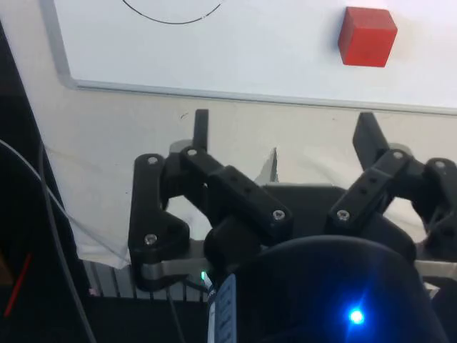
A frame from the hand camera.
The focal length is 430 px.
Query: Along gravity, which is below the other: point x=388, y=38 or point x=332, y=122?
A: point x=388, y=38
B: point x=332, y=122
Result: B: point x=332, y=122
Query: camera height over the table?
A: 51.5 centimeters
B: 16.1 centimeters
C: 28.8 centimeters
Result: A: 51.5 centimeters
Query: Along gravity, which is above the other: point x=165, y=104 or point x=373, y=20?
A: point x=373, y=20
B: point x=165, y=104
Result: A: point x=373, y=20
